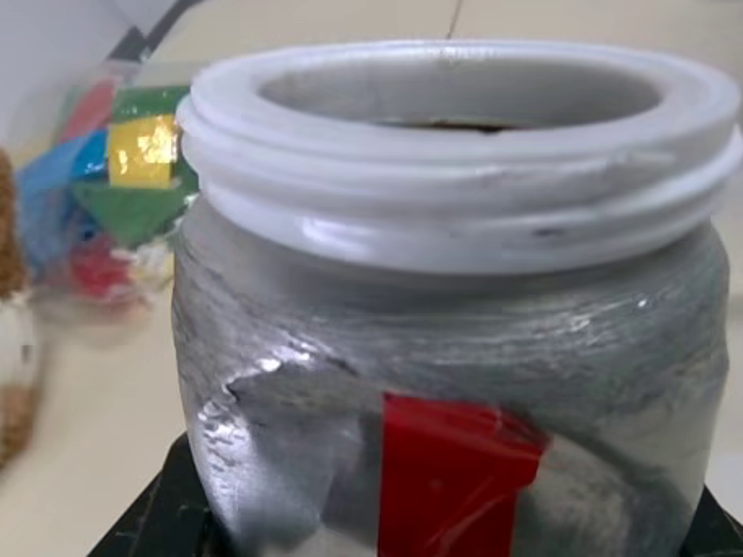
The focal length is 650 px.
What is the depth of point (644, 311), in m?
0.05
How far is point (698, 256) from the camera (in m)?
0.06
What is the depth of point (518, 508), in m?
0.05
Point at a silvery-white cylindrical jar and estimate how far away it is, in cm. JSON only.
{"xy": [365, 451], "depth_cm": 5.4}
